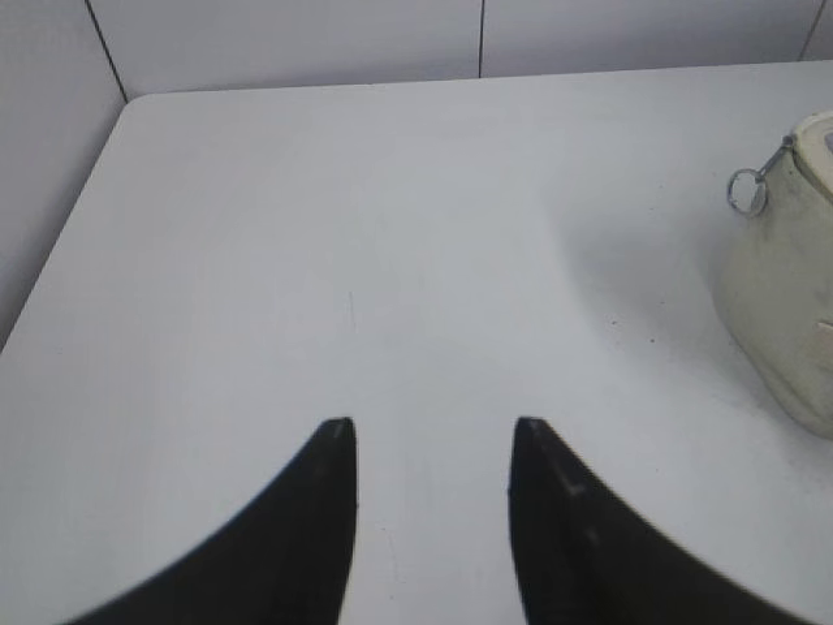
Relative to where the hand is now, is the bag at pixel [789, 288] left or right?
Right.
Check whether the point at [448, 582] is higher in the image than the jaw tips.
No.
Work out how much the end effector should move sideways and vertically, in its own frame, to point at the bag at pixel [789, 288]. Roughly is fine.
Right 21 cm; down 6 cm.
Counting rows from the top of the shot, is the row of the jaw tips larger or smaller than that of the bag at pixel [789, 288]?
Larger.
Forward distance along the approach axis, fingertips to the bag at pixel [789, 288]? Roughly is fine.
About 25 cm.
